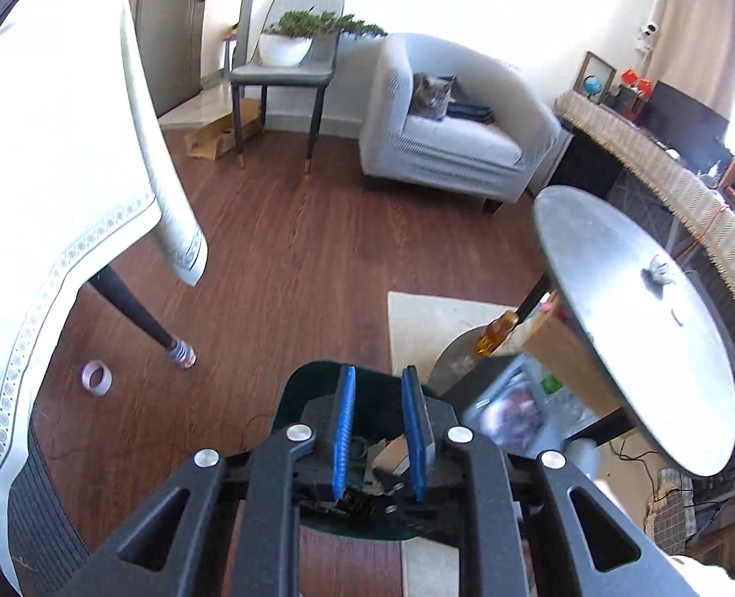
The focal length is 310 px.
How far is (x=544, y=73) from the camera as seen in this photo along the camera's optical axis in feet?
3.790

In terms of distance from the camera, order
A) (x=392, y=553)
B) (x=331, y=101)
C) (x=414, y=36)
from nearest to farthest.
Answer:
(x=392, y=553) → (x=414, y=36) → (x=331, y=101)

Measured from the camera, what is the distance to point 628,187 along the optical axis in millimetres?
1246

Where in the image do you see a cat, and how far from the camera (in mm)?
(434,98), 839 mm

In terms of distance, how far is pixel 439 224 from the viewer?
1161 mm

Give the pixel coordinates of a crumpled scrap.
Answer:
(656,272)

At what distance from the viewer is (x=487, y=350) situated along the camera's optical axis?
24.61 inches

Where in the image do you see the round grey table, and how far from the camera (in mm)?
[633,355], 197 mm

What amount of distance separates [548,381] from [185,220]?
1.849 ft

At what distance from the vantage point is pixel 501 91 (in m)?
1.045

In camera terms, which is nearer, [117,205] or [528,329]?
[117,205]

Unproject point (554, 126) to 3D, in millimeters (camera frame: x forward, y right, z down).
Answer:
(871, 692, -644)

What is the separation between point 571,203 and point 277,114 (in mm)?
1570

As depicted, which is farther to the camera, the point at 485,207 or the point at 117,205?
the point at 485,207

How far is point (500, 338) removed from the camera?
589 mm

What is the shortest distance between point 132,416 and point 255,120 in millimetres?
1443

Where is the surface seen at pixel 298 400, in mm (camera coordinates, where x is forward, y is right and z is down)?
(433, -102, 150)

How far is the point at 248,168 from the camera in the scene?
119.3cm

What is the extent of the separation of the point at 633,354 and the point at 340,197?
1.109m

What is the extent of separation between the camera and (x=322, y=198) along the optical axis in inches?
44.47

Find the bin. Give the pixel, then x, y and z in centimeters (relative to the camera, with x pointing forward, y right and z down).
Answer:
(320, 381), at (44.1, -6.9, 12.1)
